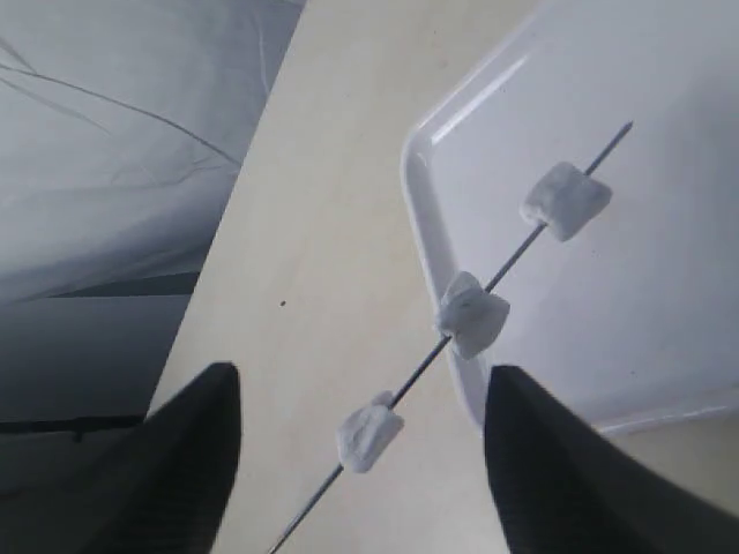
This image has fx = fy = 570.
farther from viewpoint point (482, 94) vs point (232, 100) ... Point (232, 100).
direct distance point (719, 20)–point (468, 180) ... 0.14 meters.
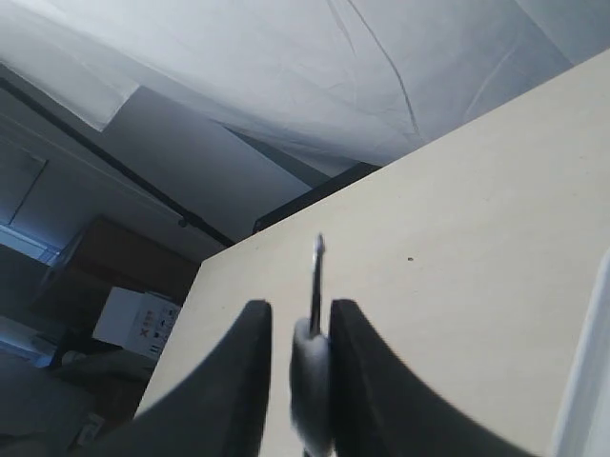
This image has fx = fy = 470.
farther from viewpoint point (455, 190) vs point (128, 254) ... Point (128, 254).
direct distance point (29, 14)–point (264, 236) ... 0.60 meters.
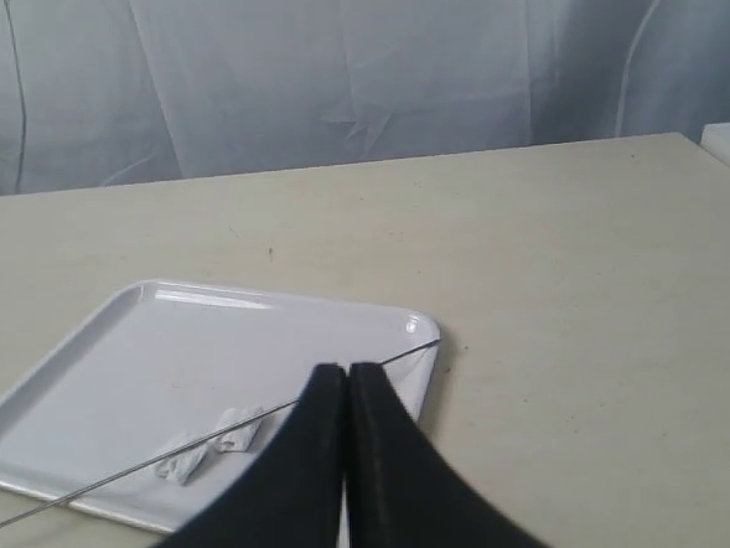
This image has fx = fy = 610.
farther from viewpoint point (526, 272) vs point (723, 0) ... Point (723, 0).
direct distance point (0, 409)–point (723, 0) ... 0.81 meters.
